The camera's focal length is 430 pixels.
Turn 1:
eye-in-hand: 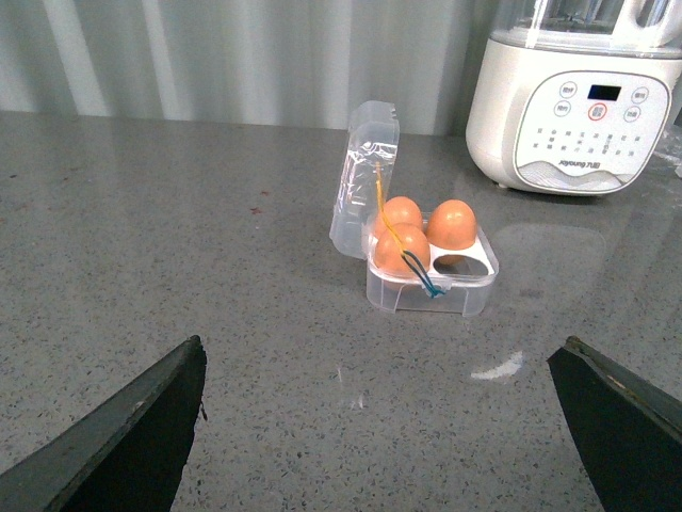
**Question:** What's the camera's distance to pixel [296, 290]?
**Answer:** 34.4 cm

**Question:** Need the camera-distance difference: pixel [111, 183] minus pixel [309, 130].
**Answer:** -24.0 cm

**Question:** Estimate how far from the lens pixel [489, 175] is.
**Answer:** 55.0 cm

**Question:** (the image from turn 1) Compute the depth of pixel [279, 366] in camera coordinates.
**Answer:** 27.4 cm

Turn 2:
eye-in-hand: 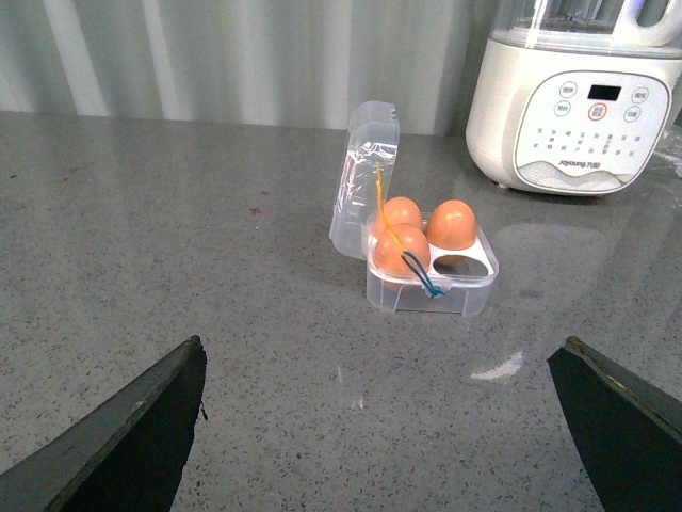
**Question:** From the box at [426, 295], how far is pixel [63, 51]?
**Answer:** 74.0 cm

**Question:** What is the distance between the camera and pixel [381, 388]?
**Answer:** 26.2 cm

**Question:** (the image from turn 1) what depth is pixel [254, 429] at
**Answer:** 23.4 cm

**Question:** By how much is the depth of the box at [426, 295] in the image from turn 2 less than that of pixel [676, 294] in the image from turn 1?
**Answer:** 5.3 cm

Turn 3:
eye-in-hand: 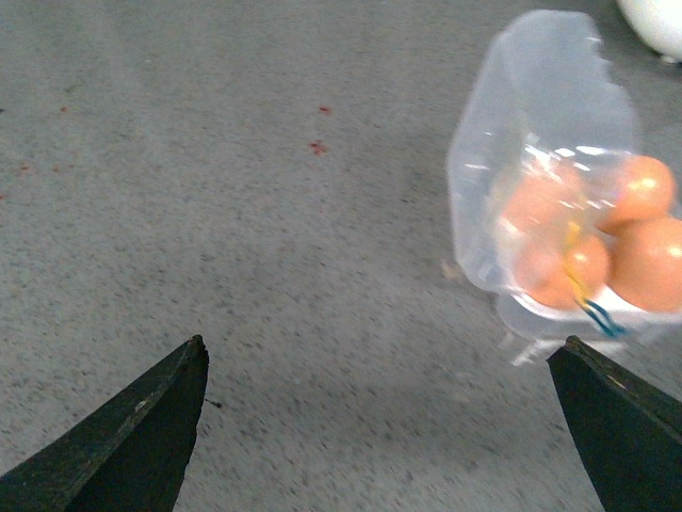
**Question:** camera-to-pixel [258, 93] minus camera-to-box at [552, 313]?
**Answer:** 17.6 cm

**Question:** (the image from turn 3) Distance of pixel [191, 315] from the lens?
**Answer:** 25.7 cm

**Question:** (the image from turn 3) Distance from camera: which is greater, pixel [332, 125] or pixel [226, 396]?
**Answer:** Pixel [332, 125]

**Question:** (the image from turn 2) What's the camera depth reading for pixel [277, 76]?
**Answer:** 70.7 cm

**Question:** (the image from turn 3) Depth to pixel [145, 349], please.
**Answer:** 24.6 cm

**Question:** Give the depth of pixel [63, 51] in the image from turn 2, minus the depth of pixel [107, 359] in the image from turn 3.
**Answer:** 44.7 cm

